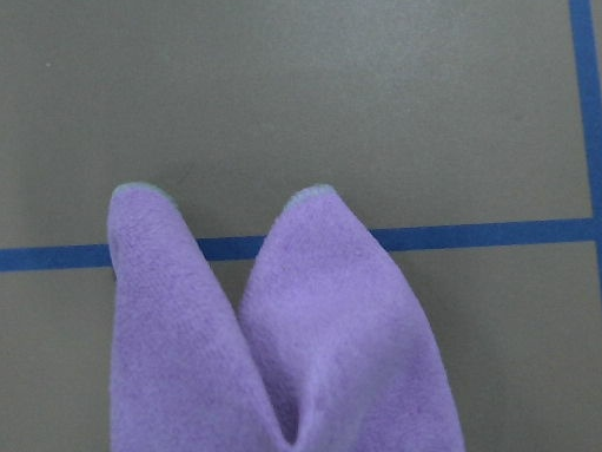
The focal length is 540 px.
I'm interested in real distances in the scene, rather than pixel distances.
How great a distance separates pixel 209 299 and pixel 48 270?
0.09m

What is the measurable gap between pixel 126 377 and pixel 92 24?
0.16 metres

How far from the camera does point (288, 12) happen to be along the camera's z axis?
0.815 feet

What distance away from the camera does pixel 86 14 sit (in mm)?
250

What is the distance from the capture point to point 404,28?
0.811 ft

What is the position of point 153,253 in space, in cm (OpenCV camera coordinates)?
(-5.6, 1.0, 20.8)

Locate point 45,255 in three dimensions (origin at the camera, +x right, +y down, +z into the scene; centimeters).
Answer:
(-11.3, 1.3, 24.1)

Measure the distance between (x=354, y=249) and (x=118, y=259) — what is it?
93mm

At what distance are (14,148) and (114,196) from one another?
0.183 feet

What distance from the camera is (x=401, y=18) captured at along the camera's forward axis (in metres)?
0.25

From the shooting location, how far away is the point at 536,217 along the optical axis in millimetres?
240

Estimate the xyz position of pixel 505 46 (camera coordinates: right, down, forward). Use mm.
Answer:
(94, -82, 246)

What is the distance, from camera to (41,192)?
243mm

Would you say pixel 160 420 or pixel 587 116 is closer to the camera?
pixel 160 420

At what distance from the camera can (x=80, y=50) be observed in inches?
9.78

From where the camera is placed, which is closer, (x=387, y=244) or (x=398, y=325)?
(x=398, y=325)

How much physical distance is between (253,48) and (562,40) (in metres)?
0.14

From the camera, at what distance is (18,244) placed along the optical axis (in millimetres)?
242

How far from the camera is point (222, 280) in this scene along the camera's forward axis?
0.24 meters

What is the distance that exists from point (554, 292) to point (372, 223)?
0.275ft

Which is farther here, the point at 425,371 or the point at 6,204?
the point at 6,204
